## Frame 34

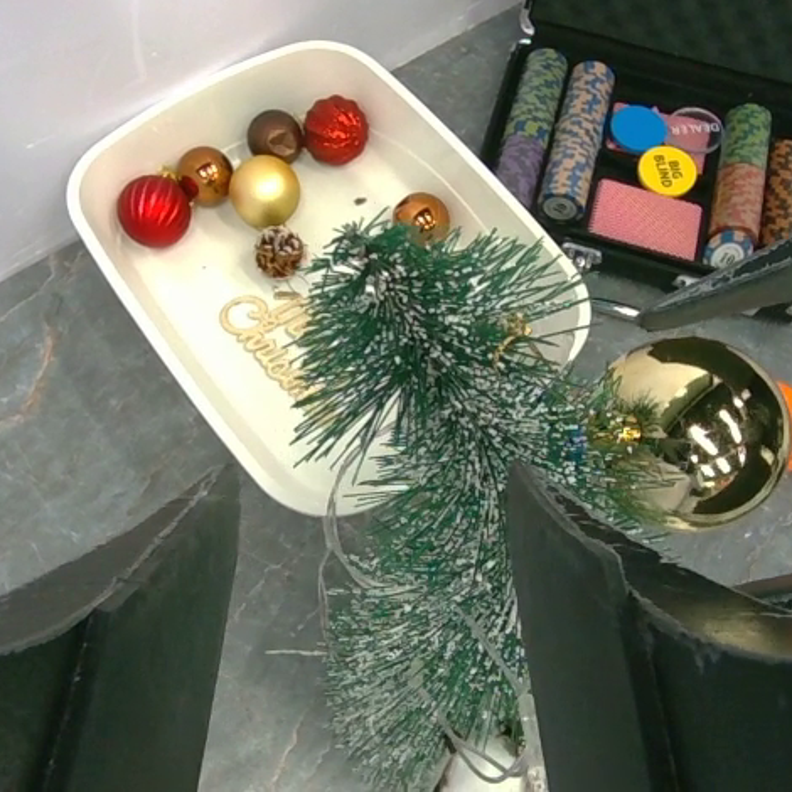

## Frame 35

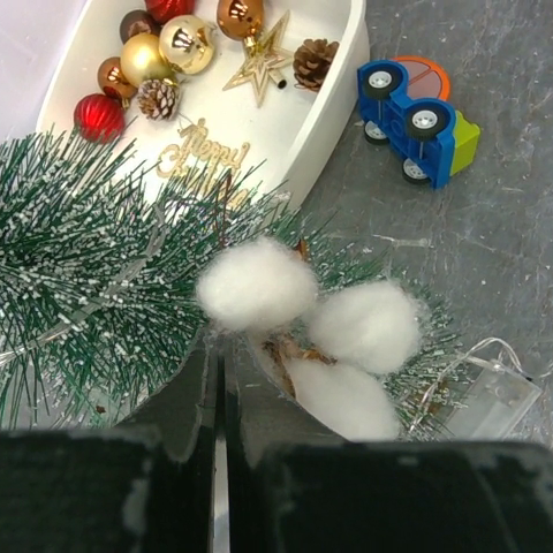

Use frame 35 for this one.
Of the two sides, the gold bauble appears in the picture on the left.
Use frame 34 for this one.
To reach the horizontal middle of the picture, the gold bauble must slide right.
